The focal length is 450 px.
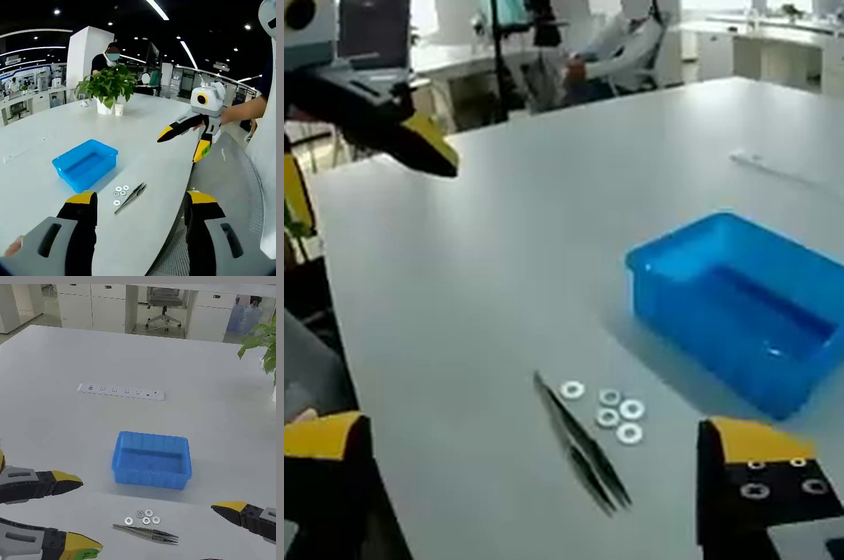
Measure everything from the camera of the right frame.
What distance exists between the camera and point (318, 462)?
0.081m

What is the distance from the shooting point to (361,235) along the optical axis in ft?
1.693

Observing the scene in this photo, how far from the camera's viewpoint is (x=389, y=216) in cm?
56.0

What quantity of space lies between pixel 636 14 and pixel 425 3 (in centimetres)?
248.7

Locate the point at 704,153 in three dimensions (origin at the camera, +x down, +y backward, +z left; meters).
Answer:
(-0.190, -0.657, -0.221)

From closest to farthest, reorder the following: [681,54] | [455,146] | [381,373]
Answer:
[381,373] < [455,146] < [681,54]

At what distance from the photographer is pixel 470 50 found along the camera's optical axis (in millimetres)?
2507

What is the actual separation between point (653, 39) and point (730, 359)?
235.9 centimetres

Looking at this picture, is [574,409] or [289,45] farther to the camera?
[574,409]

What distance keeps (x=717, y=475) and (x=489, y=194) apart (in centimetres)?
54.0

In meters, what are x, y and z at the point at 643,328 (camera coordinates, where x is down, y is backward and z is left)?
(0.039, -0.345, -0.061)

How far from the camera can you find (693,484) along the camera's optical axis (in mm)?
230

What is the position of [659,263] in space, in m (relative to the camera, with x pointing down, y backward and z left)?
(-0.013, -0.356, -0.077)

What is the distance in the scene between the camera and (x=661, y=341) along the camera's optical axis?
332 millimetres

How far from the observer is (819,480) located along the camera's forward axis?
0.080m

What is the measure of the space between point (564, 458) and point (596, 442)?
22mm

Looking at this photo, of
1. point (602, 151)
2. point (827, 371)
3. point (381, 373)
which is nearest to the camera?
point (827, 371)

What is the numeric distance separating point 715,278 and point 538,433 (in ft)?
0.692

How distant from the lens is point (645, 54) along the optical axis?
219.5 cm

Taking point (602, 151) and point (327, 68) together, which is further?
point (602, 151)

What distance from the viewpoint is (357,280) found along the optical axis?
43.1cm

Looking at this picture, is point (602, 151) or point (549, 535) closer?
point (549, 535)

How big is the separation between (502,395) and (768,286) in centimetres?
23.6
